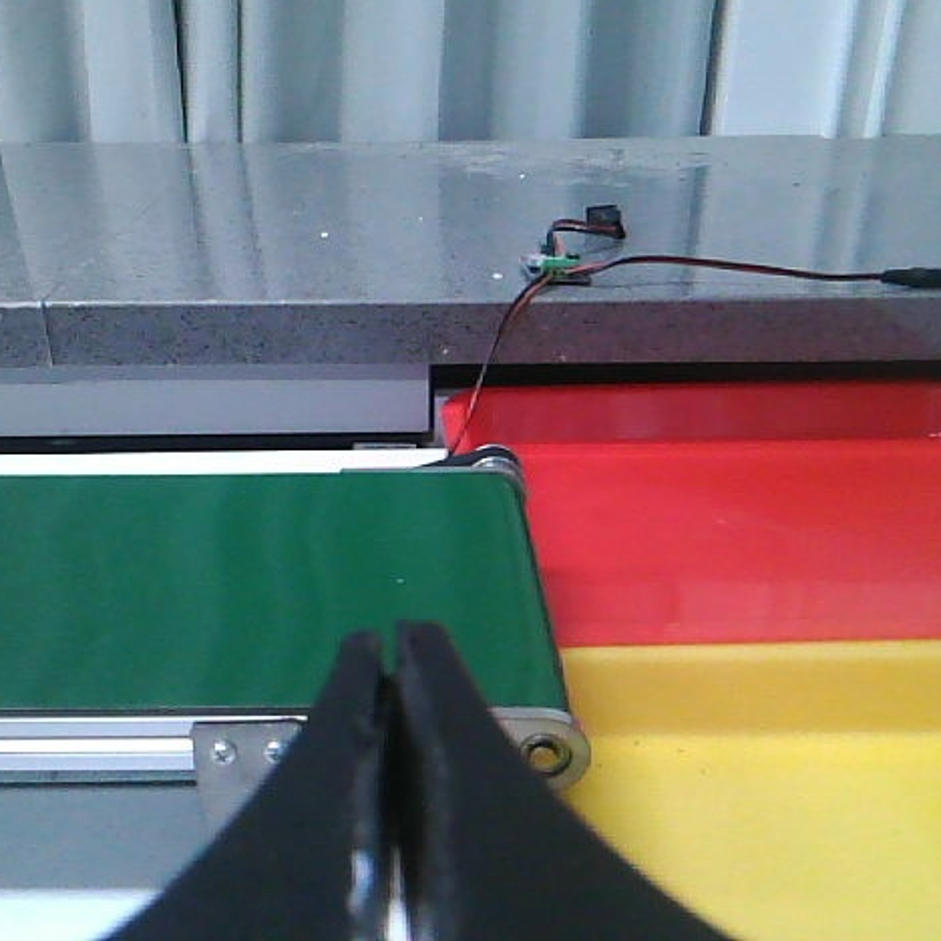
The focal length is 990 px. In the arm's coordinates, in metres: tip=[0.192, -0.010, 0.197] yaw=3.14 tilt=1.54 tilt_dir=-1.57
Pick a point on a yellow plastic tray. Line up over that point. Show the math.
Yellow plastic tray: at (825, 791)
Spot straight below the gripper: below the image
Offset right in the image: about 0.141 m
Offset up in the image: about 0.177 m
Image right, in the arm's axes = (cos(yaw), sin(yaw)) = (cos(3.14), sin(3.14)) = (-1.000, 0.002)
Image up, in the arm's axes = (-sin(yaw), cos(yaw)) = (-0.002, -1.000)
Move = offset right * image right + offset up * image up = 0.141 * (-1.000, 0.002) + 0.177 * (-0.002, -1.000) = (-0.141, -0.177) m
Goal = tip + move = (0.192, -0.010) + (-0.141, -0.177) = (0.051, -0.187) m
Distance to move = sqrt((-0.141)^2 + (-0.177)^2) = 0.226 m
Already lined up (within 0.02 m)? 0.226 >= 0.02, so no
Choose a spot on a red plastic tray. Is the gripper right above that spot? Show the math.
Red plastic tray: at (704, 513)
Spot straight below the gripper: below the image
Offset right in the image: about 0.156 m
Offset up in the image: about 0.372 m
Image right, in the arm's axes = (cos(yaw), sin(yaw)) = (cos(3.14), sin(3.14)) = (-1.000, 0.002)
Image up, in the arm's axes = (-sin(yaw), cos(yaw)) = (-0.002, -1.000)
Move = offset right * image right + offset up * image up = 0.156 * (-1.000, 0.002) + 0.372 * (-0.002, -1.000) = (-0.157, -0.372) m
Goal = tip + move = (0.192, -0.010) + (-0.157, -0.372) = (0.035, -0.382) m
Distance to move = sqrt((-0.157)^2 + (-0.372)^2) = 0.404 m
Lined up (within 0.02 m)? 0.404 >= 0.02, so no
